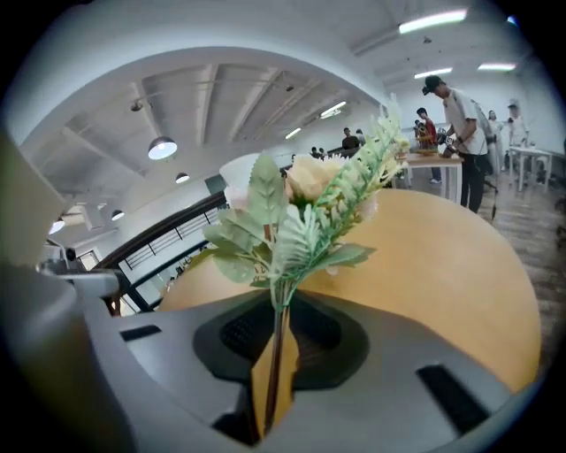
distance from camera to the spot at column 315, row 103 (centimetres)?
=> approx. 370.9 centimetres
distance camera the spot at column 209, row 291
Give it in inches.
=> approx. 10.9 inches
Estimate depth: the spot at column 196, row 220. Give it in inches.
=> approx. 200.0 inches
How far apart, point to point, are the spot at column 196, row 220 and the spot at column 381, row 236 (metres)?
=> approx. 6.198 metres
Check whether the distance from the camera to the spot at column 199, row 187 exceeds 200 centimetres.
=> yep
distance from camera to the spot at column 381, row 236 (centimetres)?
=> approx. 24.6 centimetres
